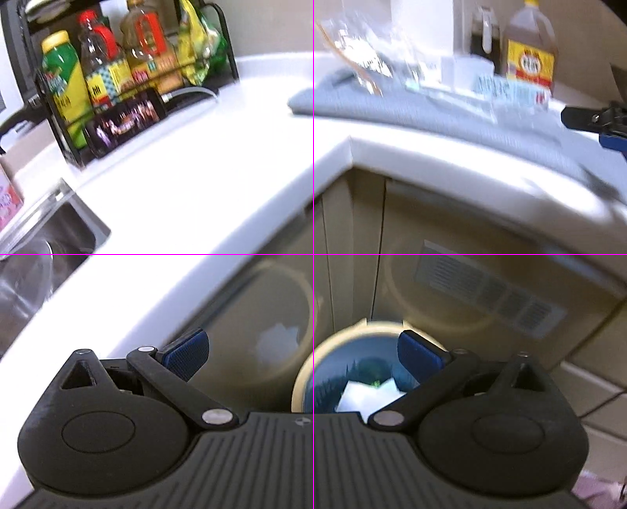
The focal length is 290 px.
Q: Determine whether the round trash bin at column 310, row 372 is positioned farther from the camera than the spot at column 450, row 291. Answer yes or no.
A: yes
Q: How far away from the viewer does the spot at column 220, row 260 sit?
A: 217 mm
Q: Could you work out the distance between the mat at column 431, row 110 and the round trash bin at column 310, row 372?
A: 428 mm
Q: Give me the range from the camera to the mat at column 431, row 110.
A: 287 mm
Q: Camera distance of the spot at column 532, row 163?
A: 238 mm
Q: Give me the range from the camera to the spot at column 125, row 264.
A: 208 mm
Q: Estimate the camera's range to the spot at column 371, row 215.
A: 395 mm
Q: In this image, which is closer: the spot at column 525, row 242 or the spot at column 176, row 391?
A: the spot at column 176, row 391
